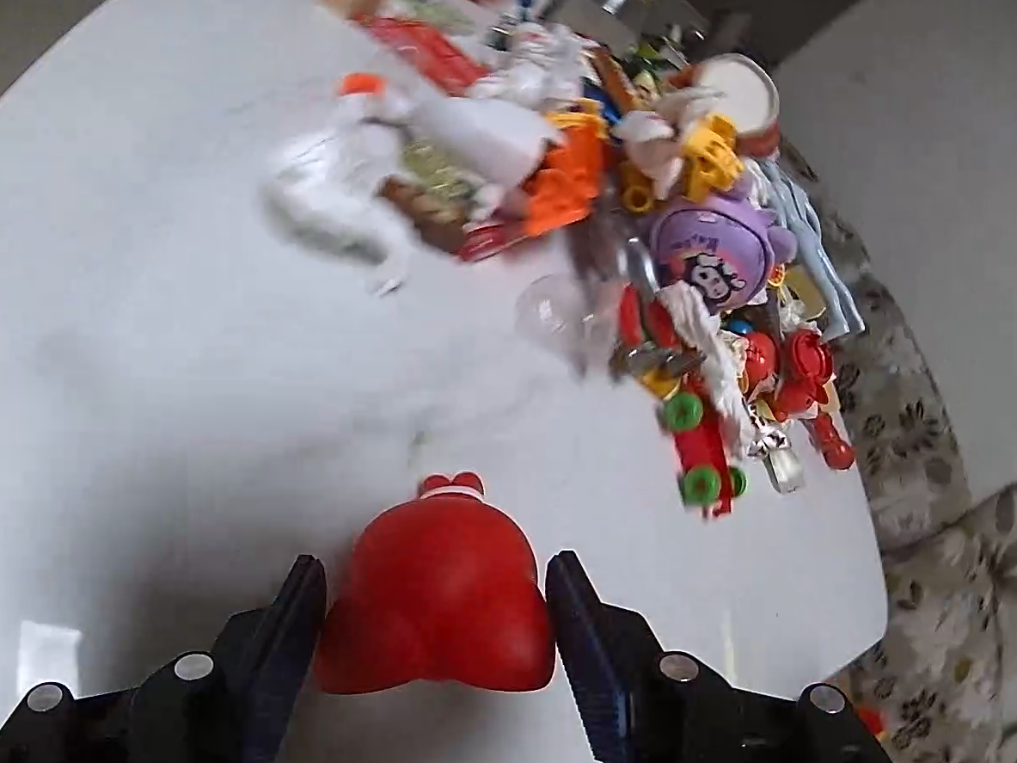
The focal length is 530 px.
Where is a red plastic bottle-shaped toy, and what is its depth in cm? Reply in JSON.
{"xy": [437, 593], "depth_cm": 9.8}
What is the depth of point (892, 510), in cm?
103.9
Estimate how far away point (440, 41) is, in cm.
34.5
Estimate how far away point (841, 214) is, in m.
1.277
